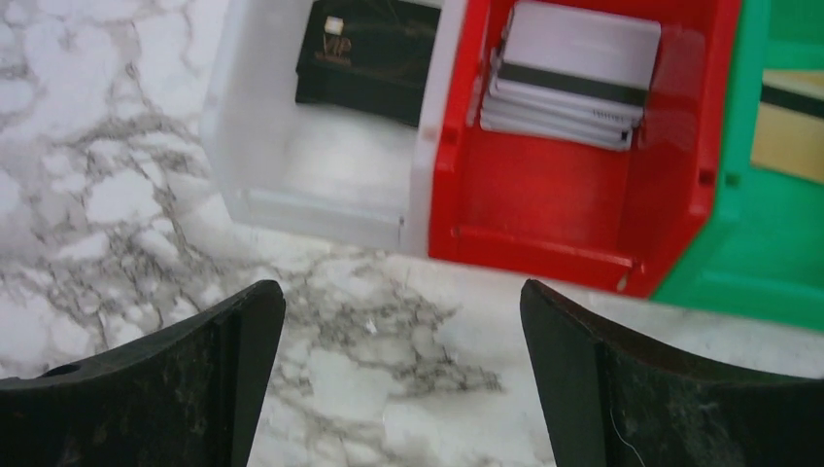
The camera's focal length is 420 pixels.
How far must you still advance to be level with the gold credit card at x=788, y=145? 118 millimetres
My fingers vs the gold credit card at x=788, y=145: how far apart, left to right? right 227 millimetres
